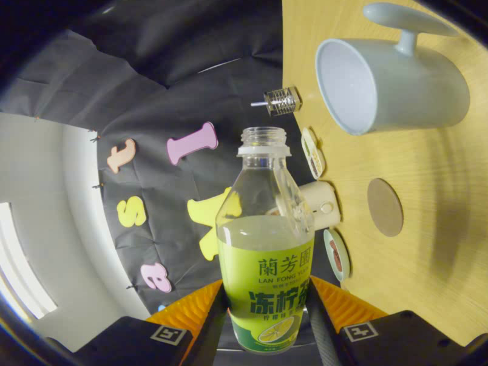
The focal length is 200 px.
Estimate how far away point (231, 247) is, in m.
0.096
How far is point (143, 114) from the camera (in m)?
0.877
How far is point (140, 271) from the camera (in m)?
0.960
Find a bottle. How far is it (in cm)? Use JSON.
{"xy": [263, 217], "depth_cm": 9.5}
